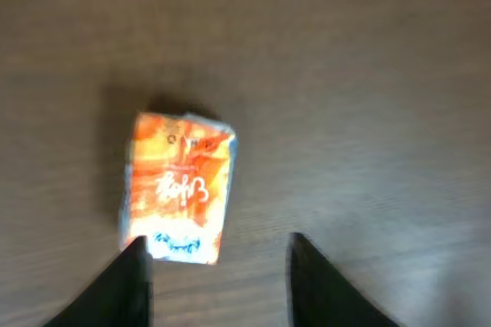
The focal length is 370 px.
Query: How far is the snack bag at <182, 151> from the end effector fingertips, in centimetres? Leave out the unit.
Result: 9.5
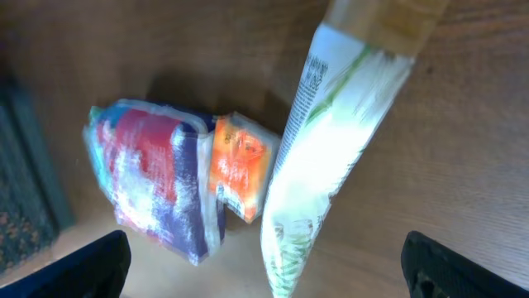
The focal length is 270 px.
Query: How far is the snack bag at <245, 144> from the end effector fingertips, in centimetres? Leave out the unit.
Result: 10.7
